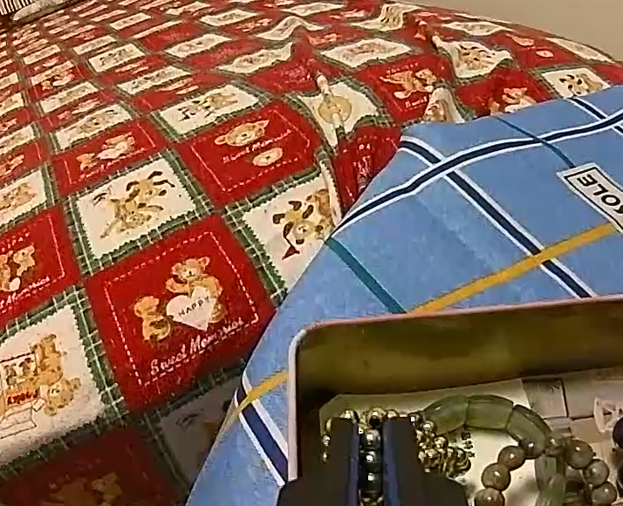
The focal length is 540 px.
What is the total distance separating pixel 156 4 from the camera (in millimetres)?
1045

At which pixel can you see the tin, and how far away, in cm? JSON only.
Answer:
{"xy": [533, 319], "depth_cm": 17.0}

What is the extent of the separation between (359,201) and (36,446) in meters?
0.219

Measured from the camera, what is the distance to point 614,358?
188 millimetres

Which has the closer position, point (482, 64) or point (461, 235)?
point (461, 235)

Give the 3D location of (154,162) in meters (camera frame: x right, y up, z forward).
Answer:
(-0.116, 0.068, 0.383)

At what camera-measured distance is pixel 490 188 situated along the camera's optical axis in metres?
0.278

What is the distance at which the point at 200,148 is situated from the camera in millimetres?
388

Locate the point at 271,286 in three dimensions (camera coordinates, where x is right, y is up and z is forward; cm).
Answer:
(-2.2, -1.8, 29.4)

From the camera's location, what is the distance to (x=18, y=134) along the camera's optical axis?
54.0 centimetres

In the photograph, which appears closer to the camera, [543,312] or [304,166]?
[543,312]

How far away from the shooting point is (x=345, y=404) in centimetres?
18.9

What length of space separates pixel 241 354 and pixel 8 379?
0.434ft

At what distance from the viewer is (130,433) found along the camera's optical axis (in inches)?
10.31

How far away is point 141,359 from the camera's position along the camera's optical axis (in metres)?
0.264

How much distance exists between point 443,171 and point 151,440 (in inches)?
8.63

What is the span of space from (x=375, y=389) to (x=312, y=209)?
16.1 cm

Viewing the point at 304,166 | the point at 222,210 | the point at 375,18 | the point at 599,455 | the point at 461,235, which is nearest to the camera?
the point at 599,455
